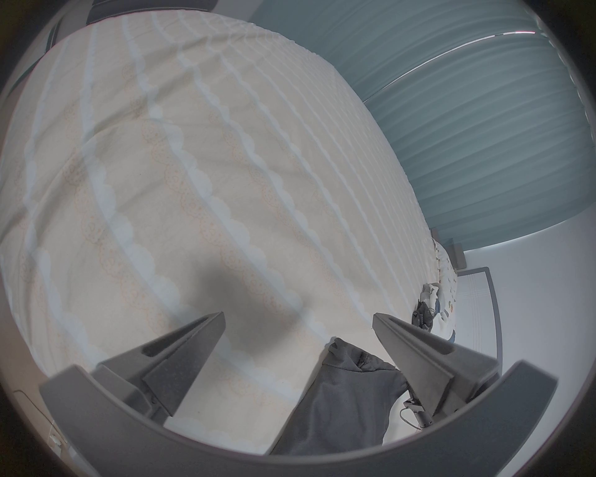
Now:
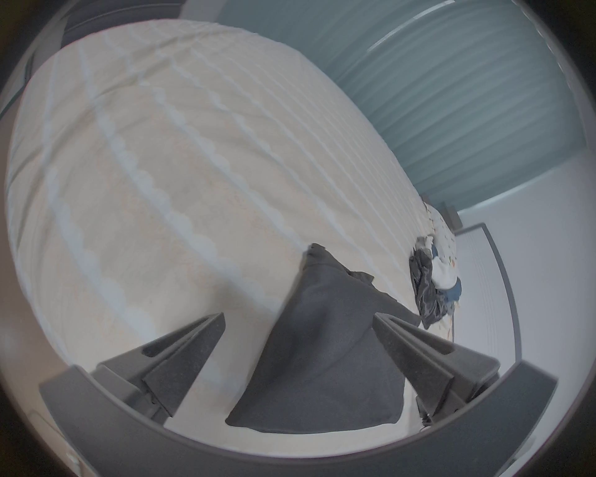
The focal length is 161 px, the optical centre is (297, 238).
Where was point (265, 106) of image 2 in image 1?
[305, 155]
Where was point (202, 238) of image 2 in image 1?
[241, 355]
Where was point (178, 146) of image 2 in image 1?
[204, 236]
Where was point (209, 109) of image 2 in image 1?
[242, 166]
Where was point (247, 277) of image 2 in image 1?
[279, 380]
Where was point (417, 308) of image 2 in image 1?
hidden
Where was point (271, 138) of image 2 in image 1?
[310, 208]
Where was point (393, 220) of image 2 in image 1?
[406, 276]
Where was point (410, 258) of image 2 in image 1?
[413, 313]
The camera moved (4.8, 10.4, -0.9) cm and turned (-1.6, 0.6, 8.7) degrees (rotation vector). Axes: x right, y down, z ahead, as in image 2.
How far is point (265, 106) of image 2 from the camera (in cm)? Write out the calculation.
Match in image 1: (305, 155)
Lens distortion: too large to triangulate
Depth ≈ 24.0 cm
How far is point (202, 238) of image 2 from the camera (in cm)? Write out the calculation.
Match in image 1: (241, 355)
Lens distortion: too large to triangulate
Depth ≈ 12.8 cm
